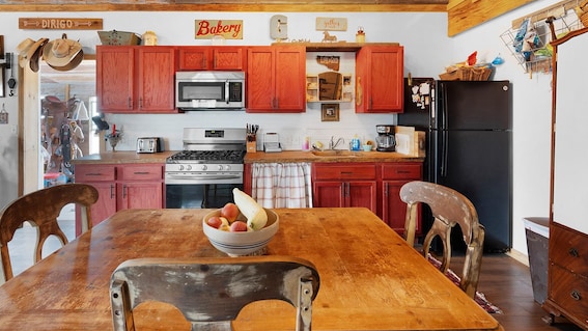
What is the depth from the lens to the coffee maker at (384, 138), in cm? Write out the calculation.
Edge pixels: (385, 124), (385, 151)
Actual span across the view ≈ 33.5 cm
Span in the image = 151 − 124 = 27 px
Focal length ≈ 320 px
Depth = focal length × actual span / span in the image = 320 × 33.5 / 27 = 397.0 cm
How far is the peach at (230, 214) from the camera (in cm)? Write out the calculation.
Edge pixels: (223, 207), (237, 219)
Actual span across the view ≈ 7.1 cm
Span in the image = √((237 − 223)² + (219 − 207)²) = 18 px
Depth = focal length × actual span / span in the image = 320 × 7.1 / 18 = 126.2 cm
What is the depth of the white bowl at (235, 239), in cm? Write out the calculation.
Edge pixels: (202, 231), (278, 230)
Actual span across the view ≈ 25.5 cm
Span in the image = √((278 − 202)² + (231 − 230)²) = 76 px
Depth = focal length × actual span / span in the image = 320 × 25.5 / 76 = 107.4 cm
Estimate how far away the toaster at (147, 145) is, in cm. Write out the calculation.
Edge pixels: (135, 146), (162, 146)
Actual span across the view ≈ 32.4 cm
Span in the image = 162 − 135 = 27 px
Depth = focal length × actual span / span in the image = 320 × 32.4 / 27 = 384.0 cm
